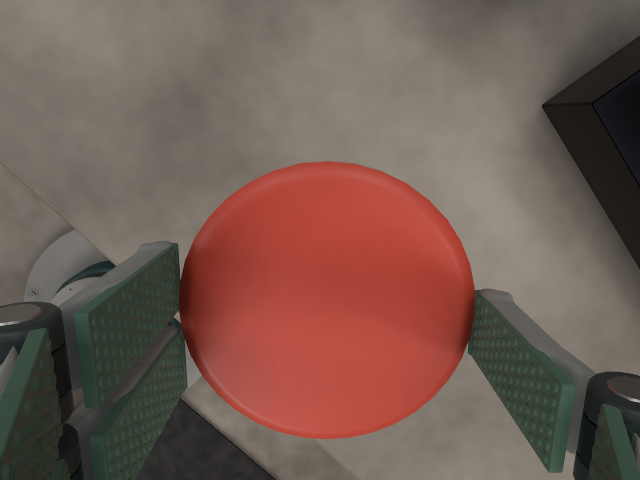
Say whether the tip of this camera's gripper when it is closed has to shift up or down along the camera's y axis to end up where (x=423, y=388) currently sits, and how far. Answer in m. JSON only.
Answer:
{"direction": "down", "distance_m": 0.023}

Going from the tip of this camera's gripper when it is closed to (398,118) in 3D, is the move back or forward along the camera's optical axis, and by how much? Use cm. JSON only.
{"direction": "forward", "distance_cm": 17.7}

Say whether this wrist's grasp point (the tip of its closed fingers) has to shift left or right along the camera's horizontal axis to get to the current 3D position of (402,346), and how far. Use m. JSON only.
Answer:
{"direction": "right", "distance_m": 0.029}

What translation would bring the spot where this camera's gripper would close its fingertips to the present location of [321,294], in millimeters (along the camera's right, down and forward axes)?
(-2, -15, 7)

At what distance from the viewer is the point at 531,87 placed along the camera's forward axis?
0.344m

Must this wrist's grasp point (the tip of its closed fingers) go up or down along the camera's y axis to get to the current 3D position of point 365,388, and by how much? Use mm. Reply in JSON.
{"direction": "down", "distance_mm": 23}

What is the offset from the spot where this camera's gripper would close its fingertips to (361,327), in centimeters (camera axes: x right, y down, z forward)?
(1.3, -0.2, 1.0)

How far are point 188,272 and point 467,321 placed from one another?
4.15 inches

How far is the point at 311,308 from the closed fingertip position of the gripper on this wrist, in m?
0.014

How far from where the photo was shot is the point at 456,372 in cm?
40.0

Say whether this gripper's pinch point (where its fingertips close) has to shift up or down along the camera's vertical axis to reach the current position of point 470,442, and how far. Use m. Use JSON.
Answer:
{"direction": "down", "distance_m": 0.139}

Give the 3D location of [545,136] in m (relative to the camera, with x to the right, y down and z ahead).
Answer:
(0.163, -0.075, 0.352)

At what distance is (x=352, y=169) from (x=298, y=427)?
10.4cm

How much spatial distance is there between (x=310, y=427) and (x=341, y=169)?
0.103m

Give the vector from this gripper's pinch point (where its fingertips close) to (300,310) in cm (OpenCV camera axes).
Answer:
(-1.0, -0.9, 0.9)

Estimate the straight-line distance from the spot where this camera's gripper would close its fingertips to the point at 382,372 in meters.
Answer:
0.031

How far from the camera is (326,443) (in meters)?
0.418

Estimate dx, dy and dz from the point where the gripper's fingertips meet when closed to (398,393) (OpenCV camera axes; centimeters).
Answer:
(2.8, 2.5, 1.7)

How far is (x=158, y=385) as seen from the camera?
0.162 m

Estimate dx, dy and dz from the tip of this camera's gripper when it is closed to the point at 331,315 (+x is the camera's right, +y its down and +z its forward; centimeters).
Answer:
(0.2, -0.7, 0.9)
